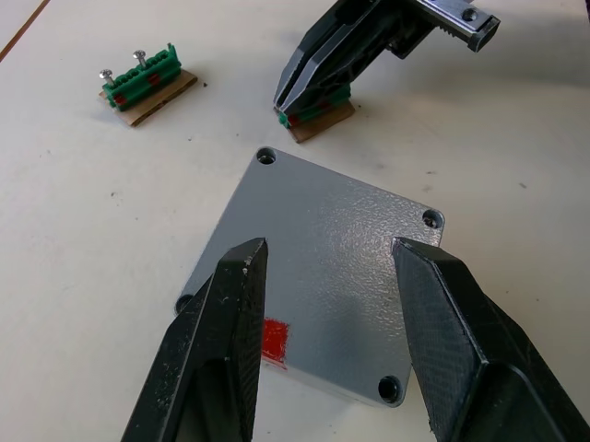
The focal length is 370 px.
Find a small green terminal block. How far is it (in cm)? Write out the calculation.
Location: (157, 71)
Endpoints: (105, 95), (176, 54)
Apparent size = √((176 - 105)² + (95 - 54)²) = 82 px
Physical size ≈ 4.7 cm
Depth = focal length × physical size / apparent size = 370 × 4.7 / 82 = 21.2 cm
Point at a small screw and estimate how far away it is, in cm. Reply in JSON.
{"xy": [105, 74], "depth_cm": 19.0}
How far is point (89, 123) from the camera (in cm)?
20.3
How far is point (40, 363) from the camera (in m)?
0.149
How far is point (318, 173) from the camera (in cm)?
13.9
